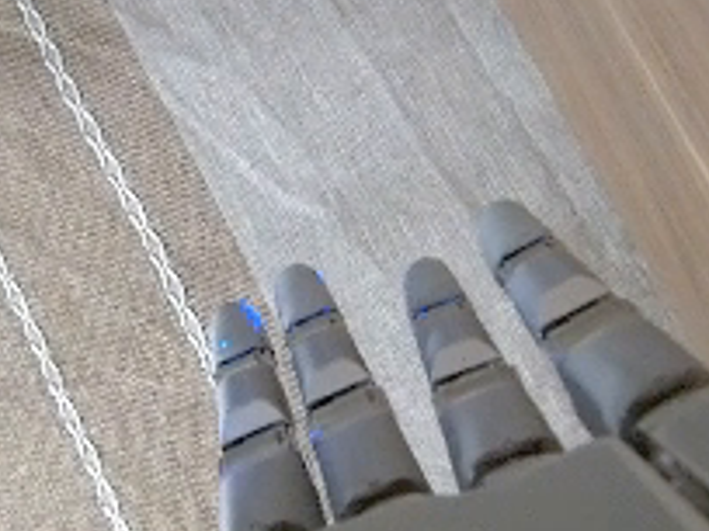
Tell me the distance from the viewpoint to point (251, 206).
approximately 20.7 in
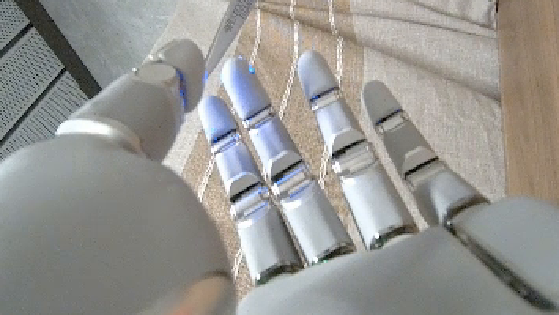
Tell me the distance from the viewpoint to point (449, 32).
approximately 31.6 in
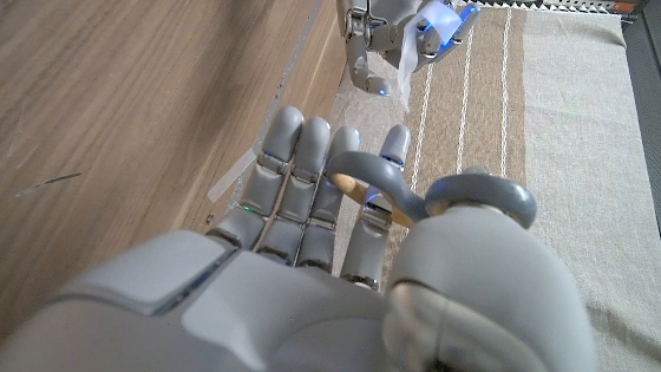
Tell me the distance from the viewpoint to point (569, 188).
approximately 23.0 in
